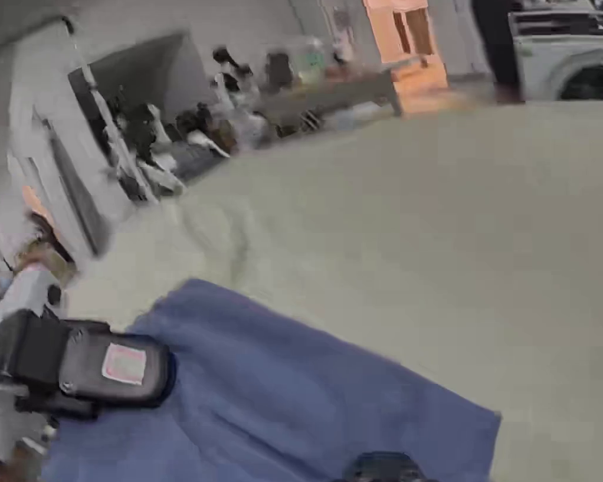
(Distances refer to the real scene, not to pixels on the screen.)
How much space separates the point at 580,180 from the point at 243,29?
5902 millimetres

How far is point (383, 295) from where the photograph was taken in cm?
27.7

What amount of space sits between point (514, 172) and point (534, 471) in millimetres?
388

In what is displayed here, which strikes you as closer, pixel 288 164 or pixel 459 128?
pixel 459 128

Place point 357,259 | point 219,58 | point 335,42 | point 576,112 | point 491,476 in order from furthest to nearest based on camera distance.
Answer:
point 335,42 > point 219,58 > point 576,112 > point 357,259 > point 491,476

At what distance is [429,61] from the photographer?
5265 millimetres

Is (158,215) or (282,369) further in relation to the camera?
(158,215)

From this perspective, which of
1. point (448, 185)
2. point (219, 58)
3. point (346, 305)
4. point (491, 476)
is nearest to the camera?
point (491, 476)

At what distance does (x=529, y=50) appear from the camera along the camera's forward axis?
0.885m

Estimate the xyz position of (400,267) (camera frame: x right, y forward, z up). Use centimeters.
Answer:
(9.1, 30.1, -2.4)

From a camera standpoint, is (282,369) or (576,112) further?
(576,112)

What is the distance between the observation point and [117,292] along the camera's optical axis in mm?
613

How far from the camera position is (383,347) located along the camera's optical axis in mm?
229

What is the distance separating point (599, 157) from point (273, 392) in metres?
0.523

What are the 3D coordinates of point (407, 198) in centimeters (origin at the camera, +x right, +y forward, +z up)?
(13.6, 42.4, 5.9)

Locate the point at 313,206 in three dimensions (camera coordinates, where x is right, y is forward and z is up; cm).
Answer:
(1.8, 52.1, 5.3)

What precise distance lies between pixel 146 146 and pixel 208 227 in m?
2.825

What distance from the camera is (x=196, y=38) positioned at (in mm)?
4437

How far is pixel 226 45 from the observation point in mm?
4765

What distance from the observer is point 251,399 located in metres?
0.237

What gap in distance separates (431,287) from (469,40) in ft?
20.223

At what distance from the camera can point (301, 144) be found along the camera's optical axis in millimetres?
1109

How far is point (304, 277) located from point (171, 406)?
184mm
